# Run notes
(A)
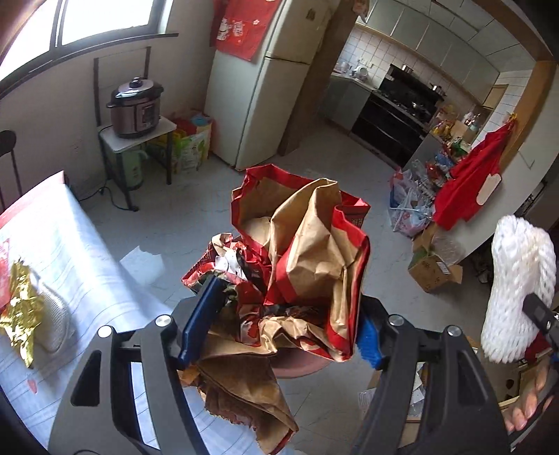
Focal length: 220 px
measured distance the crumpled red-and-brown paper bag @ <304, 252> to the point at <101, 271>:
10.6 inches
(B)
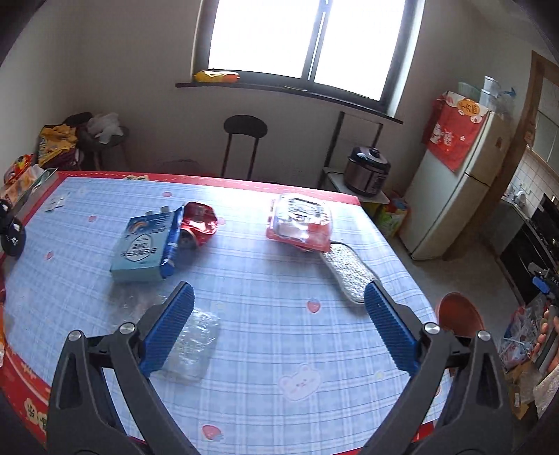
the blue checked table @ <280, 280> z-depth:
15.3 inches
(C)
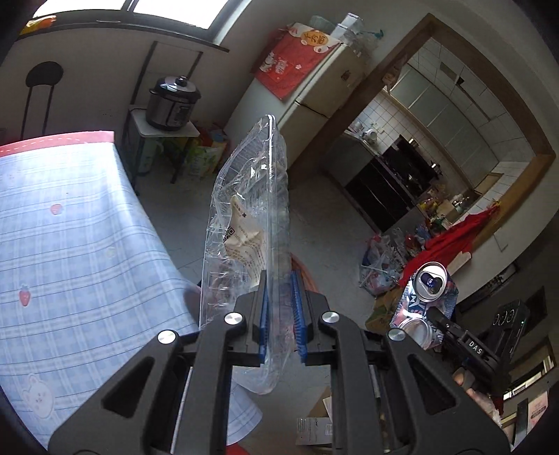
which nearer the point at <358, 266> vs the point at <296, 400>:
the point at <296, 400>
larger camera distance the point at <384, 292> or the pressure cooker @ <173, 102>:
the point at <384, 292>
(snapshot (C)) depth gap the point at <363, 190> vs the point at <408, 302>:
106.5 inches
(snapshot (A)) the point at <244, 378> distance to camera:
3.3 inches
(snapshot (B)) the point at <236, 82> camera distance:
40.9 inches
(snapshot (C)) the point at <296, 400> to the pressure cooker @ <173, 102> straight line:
65.8 inches
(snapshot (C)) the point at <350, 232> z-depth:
97.5 inches
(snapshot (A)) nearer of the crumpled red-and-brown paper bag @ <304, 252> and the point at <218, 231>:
the crumpled red-and-brown paper bag @ <304, 252>
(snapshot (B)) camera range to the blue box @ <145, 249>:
12.4 inches
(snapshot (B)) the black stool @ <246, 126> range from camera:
41.7 inches
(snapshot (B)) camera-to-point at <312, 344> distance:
12.0 inches
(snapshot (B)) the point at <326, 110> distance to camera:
48.3 inches
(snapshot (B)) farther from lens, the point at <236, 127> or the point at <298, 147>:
the point at <298, 147>
